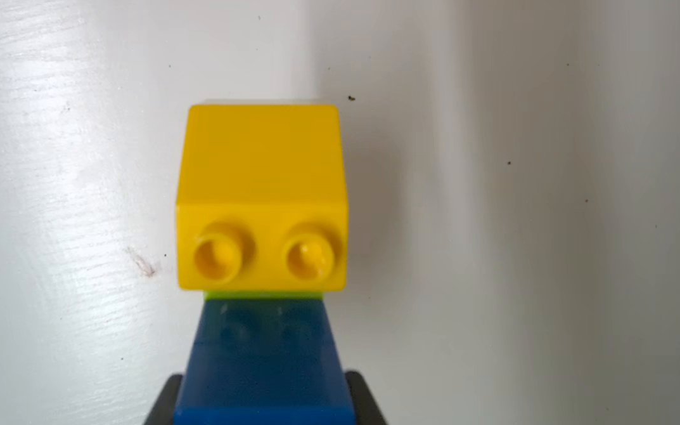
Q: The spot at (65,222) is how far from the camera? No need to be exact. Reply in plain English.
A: The distance between the lens and the spot at (65,222) is 17 cm.
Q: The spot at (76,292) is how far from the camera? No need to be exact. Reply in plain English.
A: The distance between the lens and the spot at (76,292) is 18 cm.
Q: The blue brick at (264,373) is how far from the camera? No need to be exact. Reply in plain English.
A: The distance between the lens and the blue brick at (264,373) is 8 cm.
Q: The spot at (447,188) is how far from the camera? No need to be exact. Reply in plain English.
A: The distance between the lens and the spot at (447,188) is 22 cm.
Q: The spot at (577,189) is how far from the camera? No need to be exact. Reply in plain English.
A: The distance between the lens and the spot at (577,189) is 24 cm.
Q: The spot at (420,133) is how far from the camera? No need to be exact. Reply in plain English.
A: The distance between the lens and the spot at (420,133) is 21 cm.
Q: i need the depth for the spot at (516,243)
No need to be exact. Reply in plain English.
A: The range from the camera to the spot at (516,243) is 24 cm.
